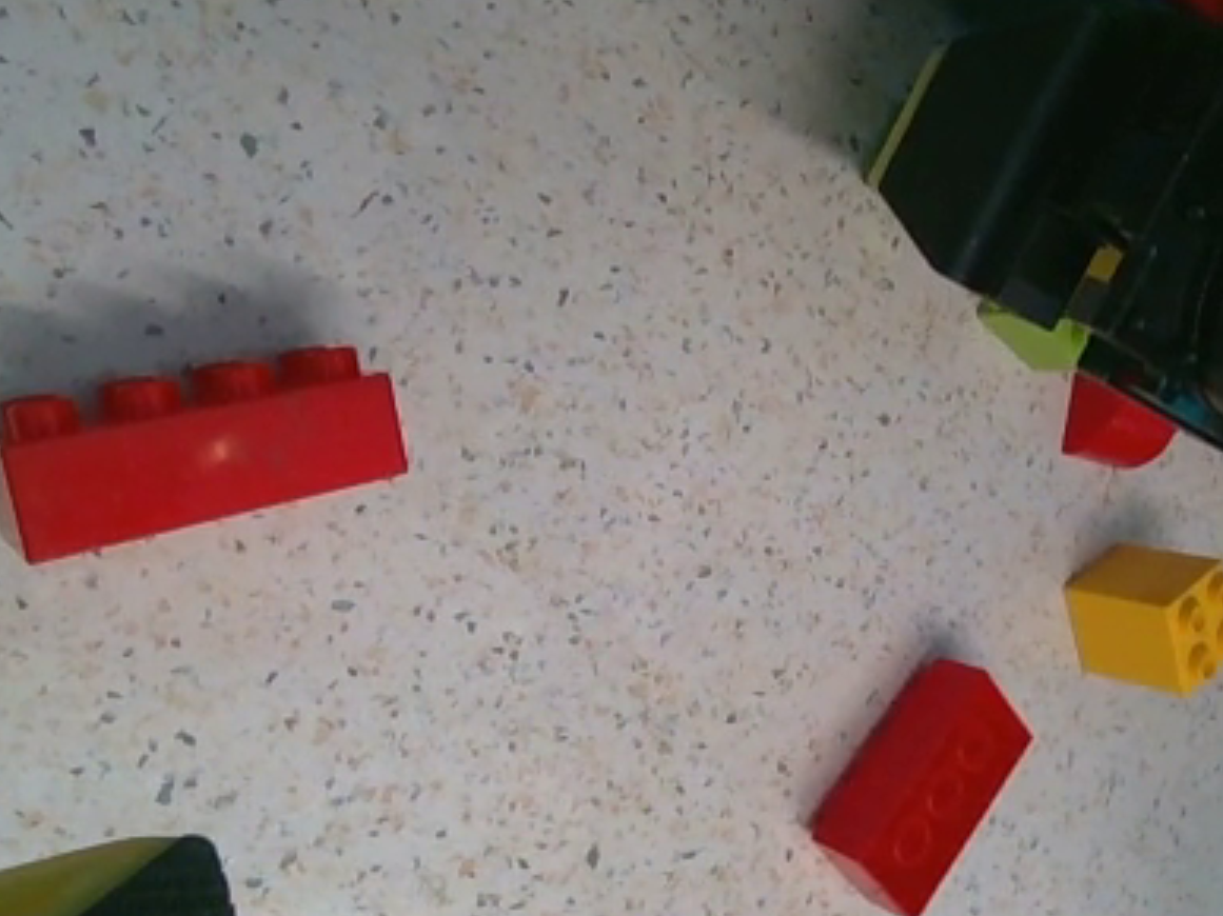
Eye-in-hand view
In the image, to move the red plastic brick near <895, 822> to the orange-yellow plastic brick near <1155, 614>, is the direction down or up?
Answer: up
which way does the orange-yellow plastic brick near <1155, 614> need to move to get to the red plastic brick near <895, 822>? left or right?
Answer: left
Is the red plastic brick near <895, 822> too wide for a parallel gripper with a 0.7 inches stroke? Yes or no?
Answer: yes
